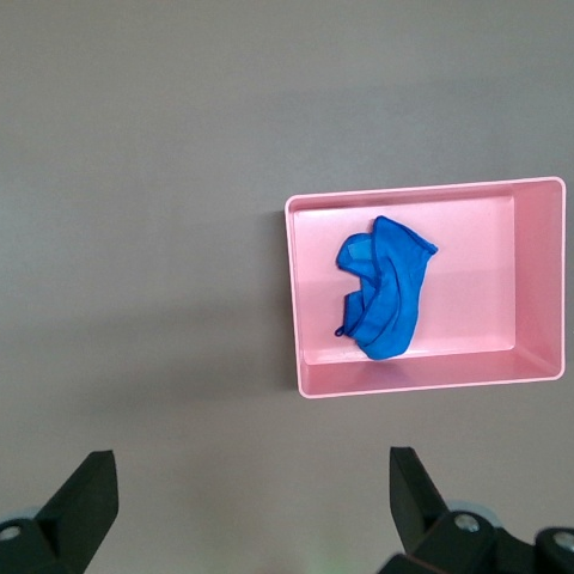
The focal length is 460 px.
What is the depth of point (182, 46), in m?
0.596
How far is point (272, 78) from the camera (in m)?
0.601
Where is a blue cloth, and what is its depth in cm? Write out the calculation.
Position in the image: (389, 257)
Edge pixels: (360, 346), (396, 222)
Span in the image = √((396 - 360)² + (346 - 222)²) = 129 px
Actual span ≈ 17.3 cm
Depth = focal length × actual span / span in the image = 460 × 17.3 / 129 = 61.7 cm
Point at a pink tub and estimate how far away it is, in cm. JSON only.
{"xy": [492, 304], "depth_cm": 64.2}
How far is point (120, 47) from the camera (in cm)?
59.6
